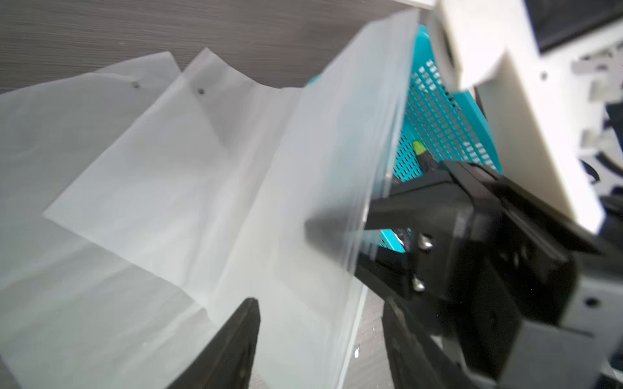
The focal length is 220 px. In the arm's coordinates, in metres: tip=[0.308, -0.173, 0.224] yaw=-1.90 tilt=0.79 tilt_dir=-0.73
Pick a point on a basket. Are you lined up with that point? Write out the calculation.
Basket: at (444, 122)
Where the gripper would land if lowered straight down: (260, 267)
Error right in the picture ≈ 0.283 m
Error up in the picture ≈ 0.212 m
Picture right, in the arm's axes = (cos(yaw), sin(yaw)) = (cos(-1.90), sin(-1.90)) = (-0.323, -0.946)
Picture up, in the arm's axes = (-sin(yaw), cos(yaw)) = (0.946, -0.323)
Move = error right * picture right + error up * picture up = 0.283 * (-0.323, -0.946) + 0.212 * (0.946, -0.323) = (0.109, -0.336) m
Goal = tip + move = (0.308, -0.173) + (0.109, -0.336) = (0.417, -0.509) m
Distance to move = sqrt(0.109^2 + (-0.336)^2) = 0.353 m
Lined up (within 0.02 m)? 0.353 >= 0.02, so no
